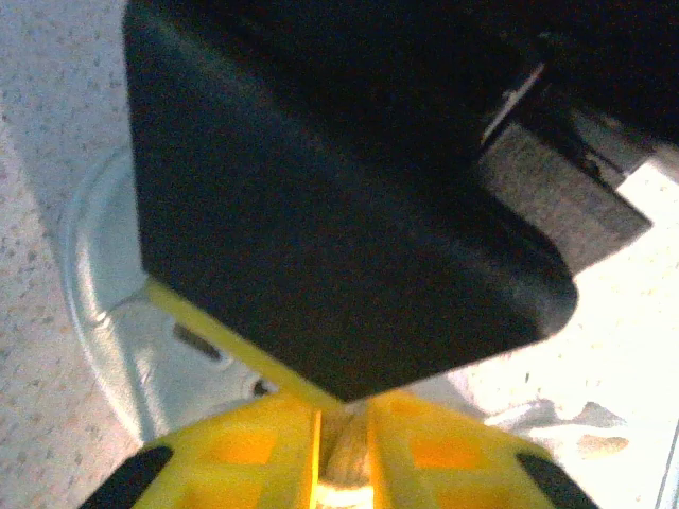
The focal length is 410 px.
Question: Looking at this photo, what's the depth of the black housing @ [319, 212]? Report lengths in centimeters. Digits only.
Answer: 4.5

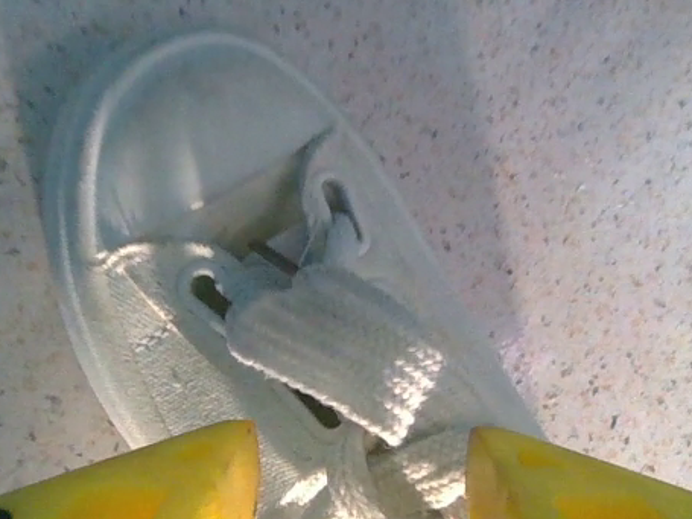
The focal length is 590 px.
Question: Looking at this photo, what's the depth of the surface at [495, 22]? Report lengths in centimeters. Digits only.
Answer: 24.0

